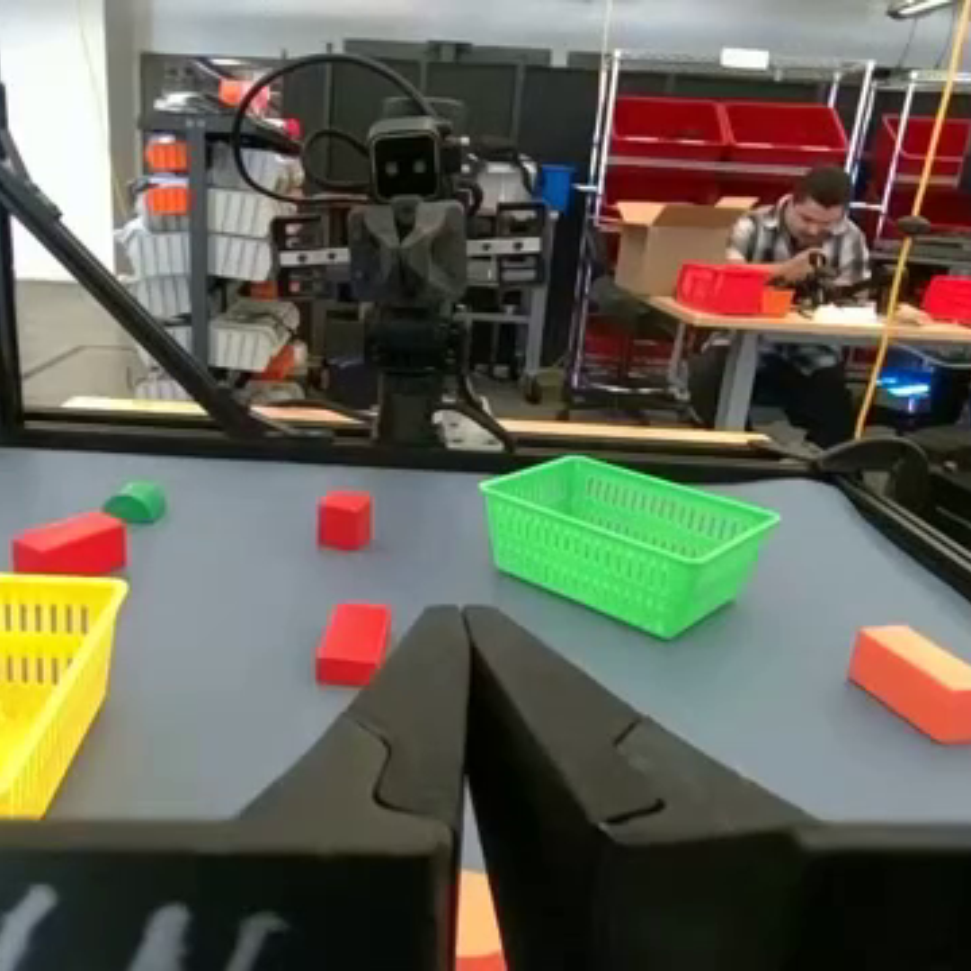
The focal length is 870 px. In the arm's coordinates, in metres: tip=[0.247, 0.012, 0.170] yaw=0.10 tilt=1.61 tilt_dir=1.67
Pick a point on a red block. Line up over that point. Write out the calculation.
Red block: at (79, 548)
Where the gripper would land: below the image
Error right in the image ≈ -0.177 m
Error up in the image ≈ 0.368 m
Image right, in the arm's axes = (cos(yaw), sin(yaw)) = (cos(0.10), sin(0.10)) = (0.995, 0.100)
Image up, in the arm's axes = (-sin(yaw), cos(yaw)) = (-0.100, 0.995)
Move = error right × image right + error up × image up = -0.177 × (0.995, 0.100) + 0.368 × (-0.100, 0.995) = (-0.213, 0.348) m
Goal = tip + move = (0.247, 0.012) + (-0.213, 0.348) = (0.034, 0.360) m
Distance to move = √((-0.213)² + 0.348²) = 0.408 m
Lined up before moving (within 0.02 m)? 0.408 ≥ 0.02, so no
